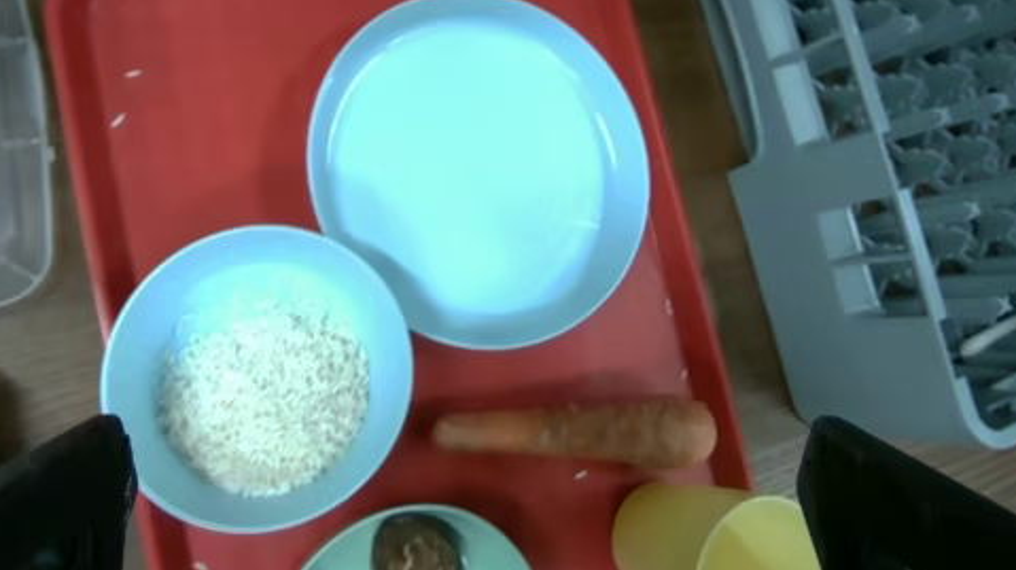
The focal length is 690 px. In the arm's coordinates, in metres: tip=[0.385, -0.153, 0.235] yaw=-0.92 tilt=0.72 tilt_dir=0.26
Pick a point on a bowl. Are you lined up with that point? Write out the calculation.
Bowl: pixel (255, 261)
Going straight down, the gripper lands at: (305, 377)
Gap right in the image ≈ -0.025 m
Gap up in the image ≈ 0.049 m
Image right, in the arm's axes = (cos(yaw), sin(yaw)) = (cos(-0.92), sin(-0.92)) = (0.606, -0.796)
Image up, in the arm's axes = (-sin(yaw), cos(yaw)) = (0.796, 0.606)
Move = gap right × image right + gap up × image up = -0.025 × (0.606, -0.796) + 0.049 × (0.796, 0.606) = (0.024, 0.050) m
Target = tip + move = (0.385, -0.153) + (0.024, 0.050) = (0.409, -0.103) m
Distance to move = √(0.024² + 0.050²) = 0.055 m
Lined up (within 0.02 m)? 0.055 ≥ 0.02, so no
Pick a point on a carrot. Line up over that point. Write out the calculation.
Carrot: pixel (656, 431)
Going straight down, the gripper lands at: (305, 377)
Gap right in the image ≈ 0.170 m
Gap up in the image ≈ -0.026 m
Image right, in the arm's axes = (cos(yaw), sin(yaw)) = (cos(-0.92), sin(-0.92)) = (0.606, -0.796)
Image up, in the arm's axes = (-sin(yaw), cos(yaw)) = (0.796, 0.606)
Move = gap right × image right + gap up × image up = 0.170 × (0.606, -0.796) + (-0.026) × (0.796, 0.606) = (0.082, -0.151) m
Target = tip + move = (0.385, -0.153) + (0.082, -0.151) = (0.467, -0.304) m
Distance to move = √(0.082² + (-0.151)²) = 0.172 m
Lined up already (within 0.02 m)? 0.172 ≥ 0.02, so no
